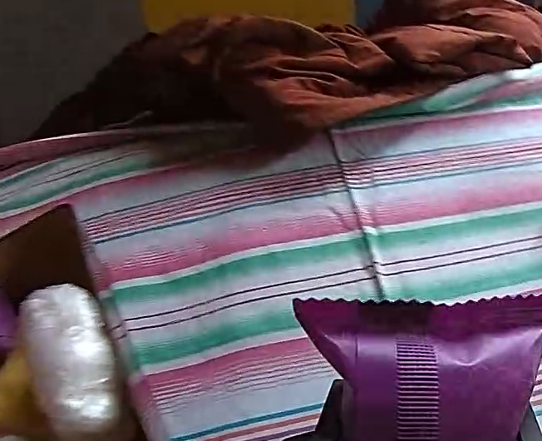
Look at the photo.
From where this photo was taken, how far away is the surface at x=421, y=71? 38.7 cm.
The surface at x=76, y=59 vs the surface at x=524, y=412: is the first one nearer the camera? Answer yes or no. No.
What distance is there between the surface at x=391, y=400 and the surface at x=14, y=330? 25.4 cm.
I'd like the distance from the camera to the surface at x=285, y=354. 24.4 cm.
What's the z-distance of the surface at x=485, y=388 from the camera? 8.5 cm.
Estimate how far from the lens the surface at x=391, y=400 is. 8.9 cm.
